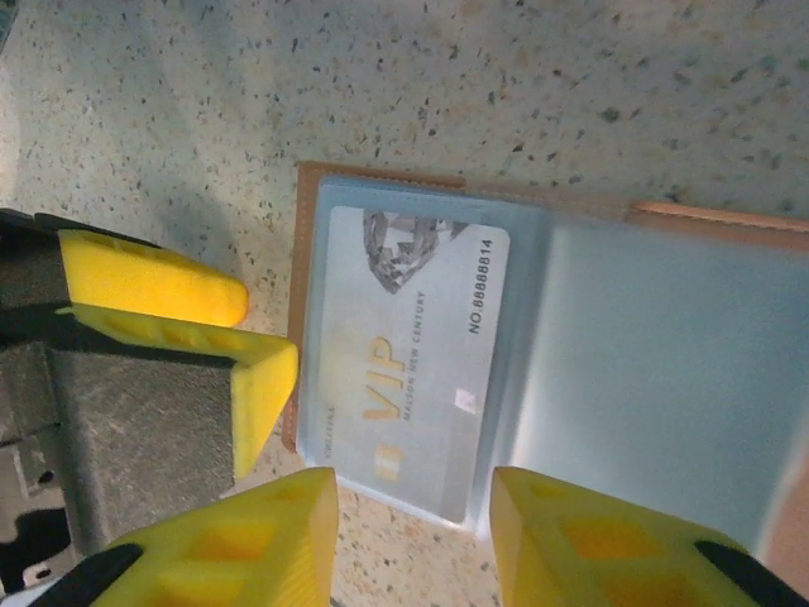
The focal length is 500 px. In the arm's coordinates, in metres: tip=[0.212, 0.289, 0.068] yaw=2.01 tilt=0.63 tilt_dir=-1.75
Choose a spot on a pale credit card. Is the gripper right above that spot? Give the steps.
Pale credit card: at (405, 342)
Where the gripper would land: (499, 421)
Gap right in the image ≈ -0.028 m
Gap up in the image ≈ 0.020 m
Image right, in the arm's axes = (cos(yaw), sin(yaw)) = (cos(2.01), sin(2.01)) = (-0.425, 0.905)
Image up, in the arm's axes = (-sin(yaw), cos(yaw)) = (-0.905, -0.425)
Move = gap right × image right + gap up × image up = -0.028 × (-0.425, 0.905) + 0.020 × (-0.905, -0.425) = (-0.006, -0.034) m
New position = tip + move = (0.212, 0.289) + (-0.006, -0.034) = (0.206, 0.255) m
Distance to move = √((-0.006)² + (-0.034)²) = 0.035 m
Lined up (within 0.02 m)? 0.035 ≥ 0.02, so no
